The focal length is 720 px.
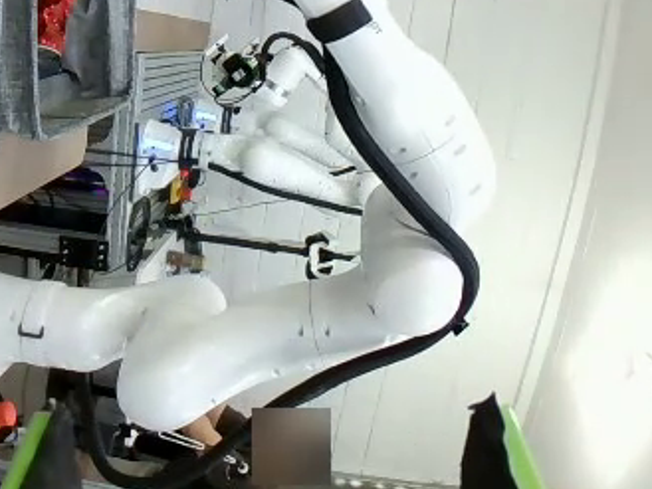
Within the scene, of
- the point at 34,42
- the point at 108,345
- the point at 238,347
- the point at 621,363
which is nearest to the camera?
the point at 34,42

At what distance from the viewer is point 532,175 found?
3.743 m

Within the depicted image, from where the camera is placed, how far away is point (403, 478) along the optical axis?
428.5 centimetres

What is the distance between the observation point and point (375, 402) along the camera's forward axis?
13.635 feet

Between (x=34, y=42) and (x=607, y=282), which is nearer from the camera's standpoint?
(x=34, y=42)

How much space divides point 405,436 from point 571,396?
1.152m

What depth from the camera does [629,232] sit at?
3178mm

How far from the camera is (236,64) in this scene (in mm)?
1875

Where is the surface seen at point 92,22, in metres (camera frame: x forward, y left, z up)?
(0.835, 0.286, 0.278)

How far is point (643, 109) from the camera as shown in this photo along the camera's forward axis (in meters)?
3.186

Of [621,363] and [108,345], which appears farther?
[621,363]

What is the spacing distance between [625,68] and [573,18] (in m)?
0.384

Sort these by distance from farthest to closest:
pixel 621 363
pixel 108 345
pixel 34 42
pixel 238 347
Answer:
pixel 621 363 → pixel 108 345 → pixel 238 347 → pixel 34 42

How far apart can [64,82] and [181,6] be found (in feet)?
5.143

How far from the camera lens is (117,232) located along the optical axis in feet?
6.476

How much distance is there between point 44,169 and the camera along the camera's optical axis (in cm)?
87.3

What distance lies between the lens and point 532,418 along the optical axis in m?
3.869

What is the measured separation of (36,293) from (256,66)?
43.58 inches

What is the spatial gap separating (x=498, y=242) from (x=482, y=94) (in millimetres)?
798

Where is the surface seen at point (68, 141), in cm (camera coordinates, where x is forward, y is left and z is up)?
(94.7, 35.5, 14.4)

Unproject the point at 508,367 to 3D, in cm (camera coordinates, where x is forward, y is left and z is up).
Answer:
(402.4, -105.7, -69.9)

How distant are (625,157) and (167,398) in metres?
3.073
